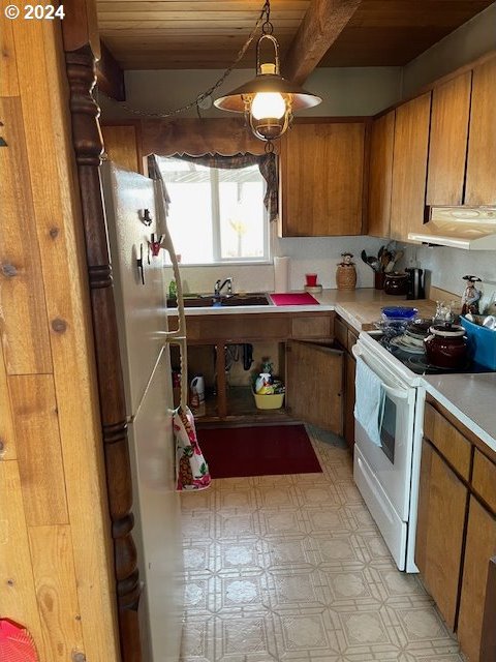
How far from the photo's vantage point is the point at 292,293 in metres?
3.90

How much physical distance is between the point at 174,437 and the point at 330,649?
0.98m

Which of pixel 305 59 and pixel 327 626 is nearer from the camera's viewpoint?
pixel 327 626

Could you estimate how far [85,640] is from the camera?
110 centimetres

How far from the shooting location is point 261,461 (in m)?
3.19

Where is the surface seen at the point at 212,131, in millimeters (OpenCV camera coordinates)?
(-246, -1371, 3391)

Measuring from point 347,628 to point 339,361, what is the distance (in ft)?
5.37

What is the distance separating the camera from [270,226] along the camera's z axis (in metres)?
3.93

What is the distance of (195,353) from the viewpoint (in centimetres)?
404

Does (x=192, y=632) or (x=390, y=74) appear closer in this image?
(x=192, y=632)

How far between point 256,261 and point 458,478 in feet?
8.63

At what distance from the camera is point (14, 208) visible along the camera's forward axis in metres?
0.90

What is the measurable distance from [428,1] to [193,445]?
2.38 metres

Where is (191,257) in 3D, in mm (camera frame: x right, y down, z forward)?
(-455, -597, 3975)

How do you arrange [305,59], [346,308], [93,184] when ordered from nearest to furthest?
[93,184] < [305,59] < [346,308]

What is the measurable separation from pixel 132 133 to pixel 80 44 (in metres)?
2.64

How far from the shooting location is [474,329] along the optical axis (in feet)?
7.02

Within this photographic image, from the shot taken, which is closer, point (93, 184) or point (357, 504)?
point (93, 184)

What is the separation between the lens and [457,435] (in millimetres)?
1667

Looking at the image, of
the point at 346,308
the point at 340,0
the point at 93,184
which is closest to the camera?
the point at 93,184

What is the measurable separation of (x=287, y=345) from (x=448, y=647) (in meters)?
2.01

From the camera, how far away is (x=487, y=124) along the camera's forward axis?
80.0 inches

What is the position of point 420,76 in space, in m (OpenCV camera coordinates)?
(1.17, -1.73, 3.35)
